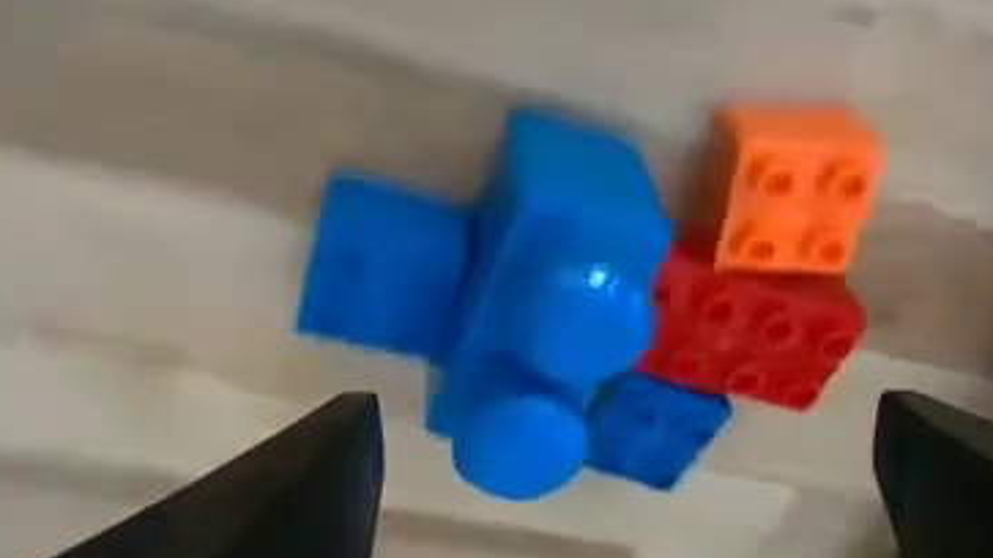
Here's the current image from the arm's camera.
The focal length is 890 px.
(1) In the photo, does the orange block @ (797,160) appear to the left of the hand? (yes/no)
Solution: no
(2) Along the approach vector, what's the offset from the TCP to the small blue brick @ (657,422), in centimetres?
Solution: Close to 10.2 cm.
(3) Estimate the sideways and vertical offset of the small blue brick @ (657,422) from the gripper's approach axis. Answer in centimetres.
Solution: It's 1.5 cm right and 5.8 cm down.
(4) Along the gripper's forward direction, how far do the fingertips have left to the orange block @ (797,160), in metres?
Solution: 0.091 m in the pointing direction.
